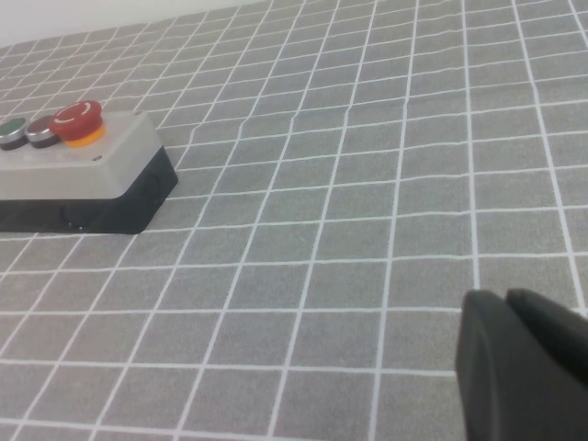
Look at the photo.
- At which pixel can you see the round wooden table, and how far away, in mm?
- This image doesn't seem to have a round wooden table in it.
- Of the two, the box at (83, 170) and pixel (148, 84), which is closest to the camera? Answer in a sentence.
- Weighing the box at (83, 170) against pixel (148, 84) for camera distance, the nearer is the box at (83, 170).
